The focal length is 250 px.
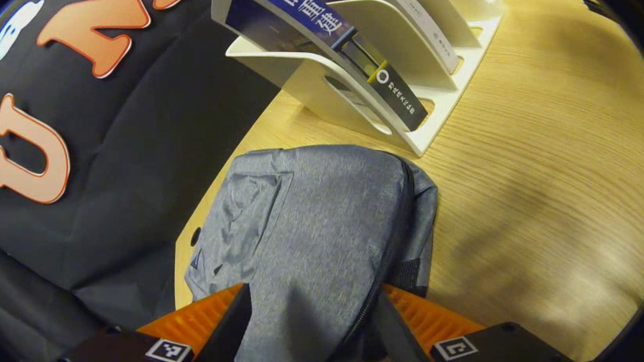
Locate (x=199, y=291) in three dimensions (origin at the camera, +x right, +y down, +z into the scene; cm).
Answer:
(-19.4, 20.3, 32.8)

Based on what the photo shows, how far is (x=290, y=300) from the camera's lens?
20.4 cm

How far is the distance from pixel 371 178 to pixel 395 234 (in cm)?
6.4

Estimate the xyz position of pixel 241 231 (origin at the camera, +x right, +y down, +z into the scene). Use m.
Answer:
(-0.114, 0.083, 0.334)

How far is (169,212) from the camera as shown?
653 millimetres

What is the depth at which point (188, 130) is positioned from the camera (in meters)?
0.571

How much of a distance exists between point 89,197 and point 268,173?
1.950 feet

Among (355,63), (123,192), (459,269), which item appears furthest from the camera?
(123,192)

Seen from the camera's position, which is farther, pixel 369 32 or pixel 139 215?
pixel 139 215

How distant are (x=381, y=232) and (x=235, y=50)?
0.335m

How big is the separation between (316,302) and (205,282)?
0.236m

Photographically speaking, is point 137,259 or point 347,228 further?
point 137,259

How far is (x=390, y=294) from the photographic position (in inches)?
4.99

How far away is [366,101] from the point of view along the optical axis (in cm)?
18.1

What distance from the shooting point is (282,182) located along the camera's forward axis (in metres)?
0.320

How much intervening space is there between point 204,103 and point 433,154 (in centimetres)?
56.4

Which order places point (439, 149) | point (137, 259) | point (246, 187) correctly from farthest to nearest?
point (137, 259), point (246, 187), point (439, 149)

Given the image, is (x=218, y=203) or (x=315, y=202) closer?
(x=315, y=202)

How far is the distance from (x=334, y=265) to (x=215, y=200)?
345 millimetres

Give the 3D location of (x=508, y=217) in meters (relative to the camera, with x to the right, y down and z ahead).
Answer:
(0.144, 0.030, 0.150)

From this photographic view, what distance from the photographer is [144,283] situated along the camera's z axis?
2.157ft

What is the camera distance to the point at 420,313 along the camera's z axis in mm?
99

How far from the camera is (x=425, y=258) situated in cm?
17.5
